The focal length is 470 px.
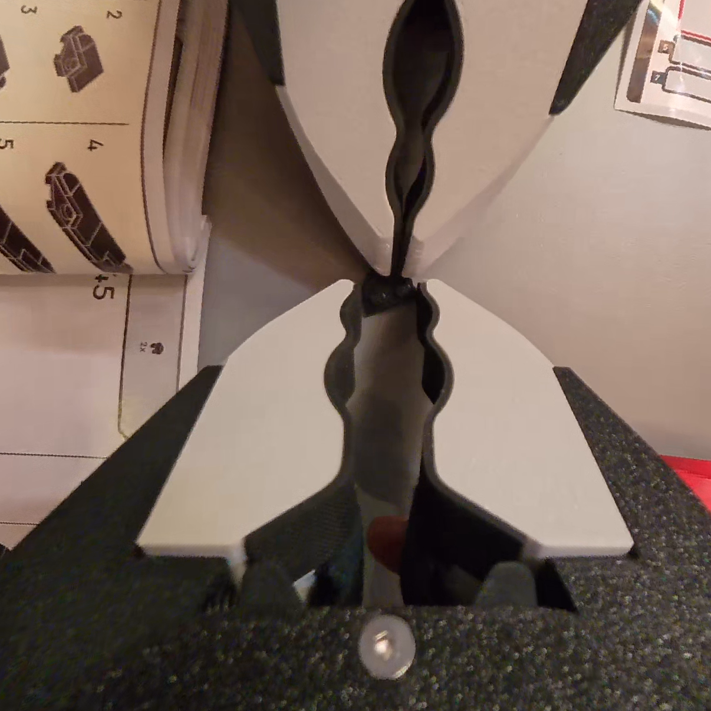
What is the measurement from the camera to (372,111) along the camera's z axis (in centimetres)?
9.8

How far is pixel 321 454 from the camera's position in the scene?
0.078 meters

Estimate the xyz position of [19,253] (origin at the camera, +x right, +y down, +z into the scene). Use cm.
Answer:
(-8.9, -2.8, 13.3)

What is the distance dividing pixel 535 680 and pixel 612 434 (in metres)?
0.044

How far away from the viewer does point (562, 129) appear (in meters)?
0.140

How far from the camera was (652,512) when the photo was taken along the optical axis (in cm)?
6.7

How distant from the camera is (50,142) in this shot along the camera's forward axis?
12.1 cm

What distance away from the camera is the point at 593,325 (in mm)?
141

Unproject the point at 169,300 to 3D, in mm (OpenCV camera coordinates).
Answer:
(-55, -18, 148)

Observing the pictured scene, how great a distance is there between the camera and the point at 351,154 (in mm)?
104

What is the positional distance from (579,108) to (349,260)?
88 millimetres

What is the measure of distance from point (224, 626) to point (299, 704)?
0.011 metres

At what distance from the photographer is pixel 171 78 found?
12.7 cm

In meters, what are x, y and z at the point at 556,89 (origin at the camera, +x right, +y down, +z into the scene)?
(0.042, -0.055, 0.091)

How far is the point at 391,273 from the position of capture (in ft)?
0.452
